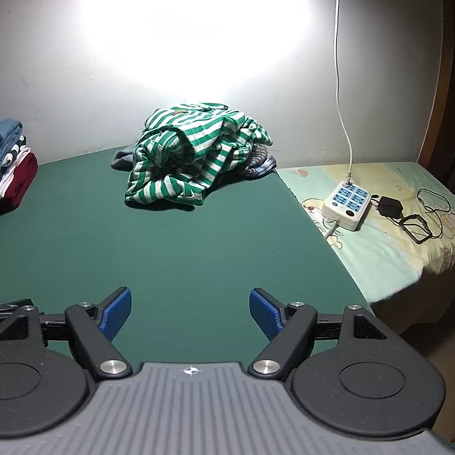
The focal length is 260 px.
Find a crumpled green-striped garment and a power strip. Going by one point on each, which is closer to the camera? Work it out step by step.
Crumpled green-striped garment: at (193, 157), depth ≈ 40.2 cm
Power strip: at (348, 203), depth ≈ 54.6 cm
Compare the depths: 40.2 < 54.6
Closer to the camera: crumpled green-striped garment
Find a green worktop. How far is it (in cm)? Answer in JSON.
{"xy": [187, 245], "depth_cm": 34.8}
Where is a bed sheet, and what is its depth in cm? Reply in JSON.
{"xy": [404, 252], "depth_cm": 45.5}
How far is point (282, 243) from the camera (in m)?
0.340
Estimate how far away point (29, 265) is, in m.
0.330
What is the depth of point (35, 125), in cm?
52.8
